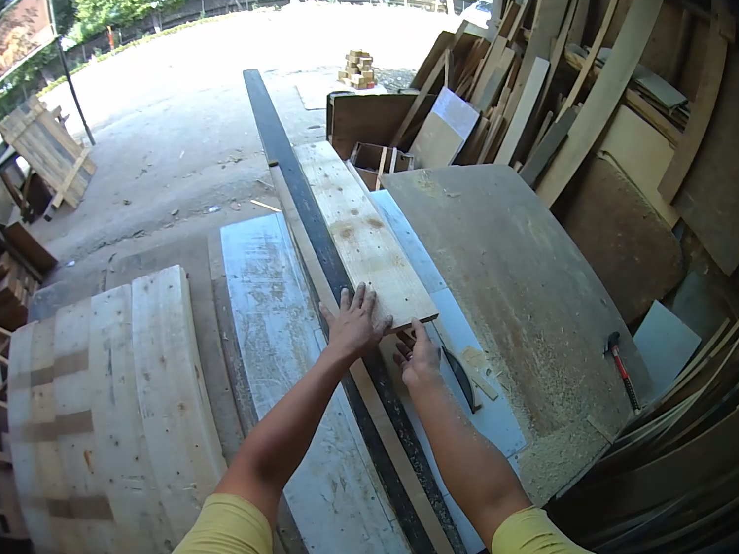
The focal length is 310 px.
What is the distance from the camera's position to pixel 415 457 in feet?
1.598

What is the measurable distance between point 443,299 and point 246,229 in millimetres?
518

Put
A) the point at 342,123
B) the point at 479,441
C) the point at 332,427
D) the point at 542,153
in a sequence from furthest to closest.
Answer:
the point at 342,123 > the point at 542,153 > the point at 332,427 > the point at 479,441

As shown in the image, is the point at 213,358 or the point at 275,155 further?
the point at 275,155

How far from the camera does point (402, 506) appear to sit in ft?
1.420

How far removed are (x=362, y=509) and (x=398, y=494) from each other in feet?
0.238

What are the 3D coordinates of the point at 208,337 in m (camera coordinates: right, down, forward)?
(-0.333, 0.126, 0.568)

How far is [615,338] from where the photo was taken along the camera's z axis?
0.690 meters

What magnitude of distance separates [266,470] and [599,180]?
1.570 metres

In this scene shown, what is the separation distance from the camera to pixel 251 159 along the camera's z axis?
212.9 centimetres

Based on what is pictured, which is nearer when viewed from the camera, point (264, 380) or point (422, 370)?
point (422, 370)

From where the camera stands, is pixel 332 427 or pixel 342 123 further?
pixel 342 123

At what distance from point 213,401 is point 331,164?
0.756m

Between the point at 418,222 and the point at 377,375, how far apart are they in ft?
1.453

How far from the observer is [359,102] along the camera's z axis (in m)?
1.609

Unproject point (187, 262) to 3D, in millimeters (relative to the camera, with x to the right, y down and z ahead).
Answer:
(-442, -36, 656)

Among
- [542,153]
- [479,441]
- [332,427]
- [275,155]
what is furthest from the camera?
[542,153]

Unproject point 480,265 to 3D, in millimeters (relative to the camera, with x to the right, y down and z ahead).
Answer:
(294, -30, 772)

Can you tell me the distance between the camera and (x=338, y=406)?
54.5cm

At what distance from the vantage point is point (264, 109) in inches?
42.46

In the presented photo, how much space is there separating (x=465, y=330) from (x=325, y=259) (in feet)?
1.165

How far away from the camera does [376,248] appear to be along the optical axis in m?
0.687

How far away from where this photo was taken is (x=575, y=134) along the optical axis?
1098 mm
